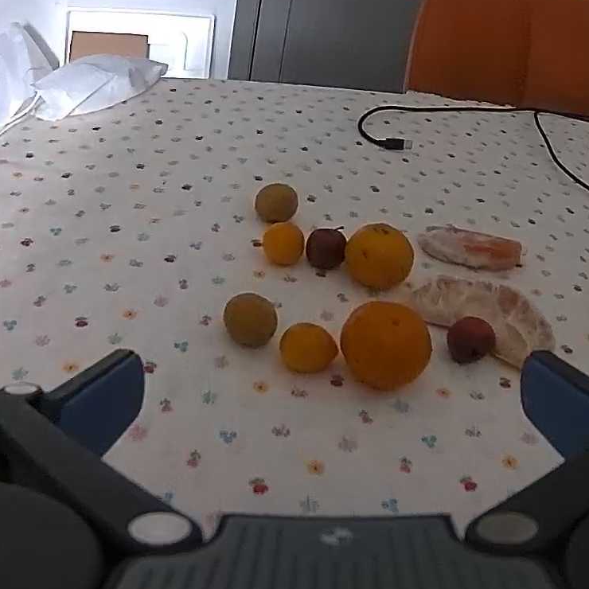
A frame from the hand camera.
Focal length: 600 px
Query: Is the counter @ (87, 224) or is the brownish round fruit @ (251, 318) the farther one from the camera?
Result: My answer is the counter.
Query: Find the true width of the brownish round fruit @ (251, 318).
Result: Around 2.7 centimeters, I'd say.
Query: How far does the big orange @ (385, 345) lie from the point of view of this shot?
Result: It's about 26.8 centimeters away.
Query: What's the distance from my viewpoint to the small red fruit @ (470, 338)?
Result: Roughly 30.0 centimeters.
